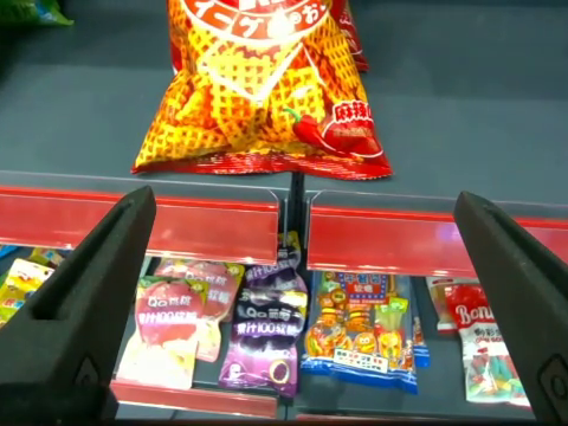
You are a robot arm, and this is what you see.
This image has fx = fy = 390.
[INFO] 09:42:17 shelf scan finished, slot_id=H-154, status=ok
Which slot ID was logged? H-154
Is the spot at (59, 95) or the spot at (318, 18) the nearer one? spot at (318, 18)
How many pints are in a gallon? Eight pints
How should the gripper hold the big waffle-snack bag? Grip it gently so the puffy bag doesn't burst and the snacks inside don't get crushed.
Depth estimate for the spot at (507, 271), please. In inches, please. Leave out the unit. 3.8
How far back from the lens is the spot at (308, 141) in inches? Leave out the unit. 8.7
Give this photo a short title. Gripper Facing Snack Shelves
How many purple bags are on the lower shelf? There is one purple bag.
